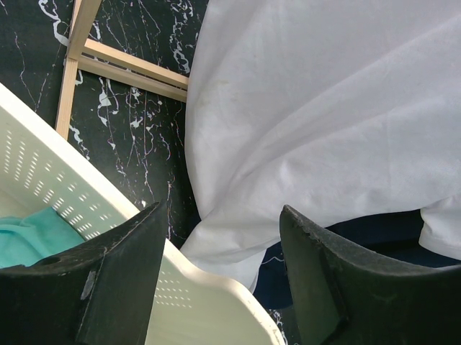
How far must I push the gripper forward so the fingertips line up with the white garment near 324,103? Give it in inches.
5.9 inches
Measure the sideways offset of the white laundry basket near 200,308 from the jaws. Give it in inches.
Left: 0.7 inches
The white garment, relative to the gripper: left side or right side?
Right
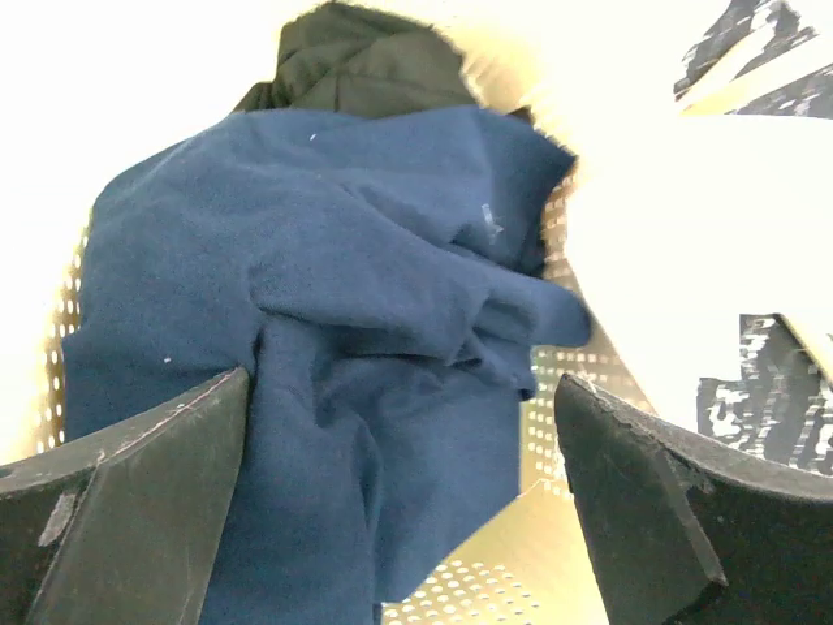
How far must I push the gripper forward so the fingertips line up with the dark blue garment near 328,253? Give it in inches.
1.4 inches
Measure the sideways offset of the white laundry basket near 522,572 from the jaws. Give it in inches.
Right: 2.7 inches
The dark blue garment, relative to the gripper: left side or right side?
Left
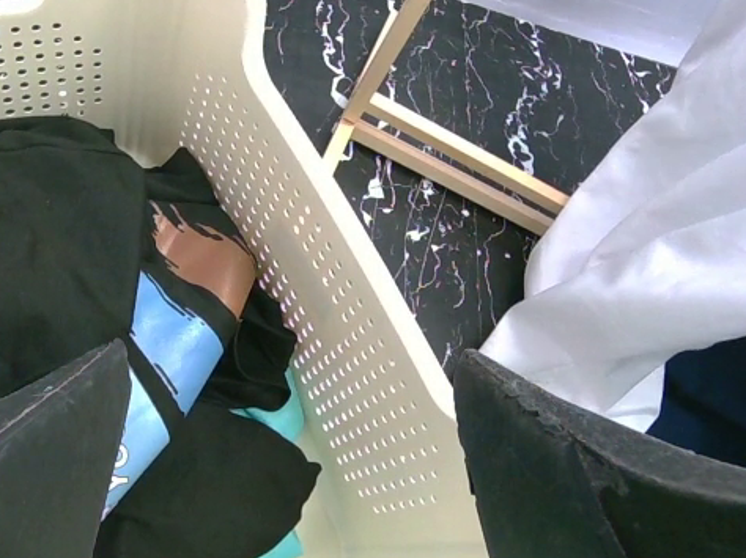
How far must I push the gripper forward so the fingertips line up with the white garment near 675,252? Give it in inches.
5.4 inches
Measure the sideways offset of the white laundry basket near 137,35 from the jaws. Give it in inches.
Left: 3.4 inches
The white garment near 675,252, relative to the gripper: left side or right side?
Right
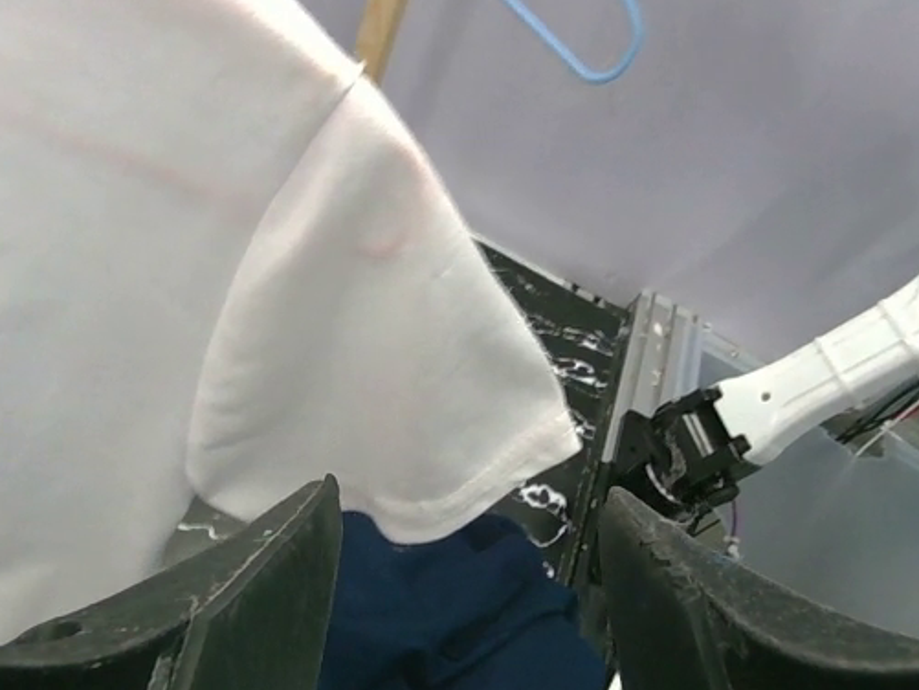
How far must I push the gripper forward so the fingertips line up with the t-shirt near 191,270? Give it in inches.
3.2 inches
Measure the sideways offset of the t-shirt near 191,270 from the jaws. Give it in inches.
Left: 3.2 inches
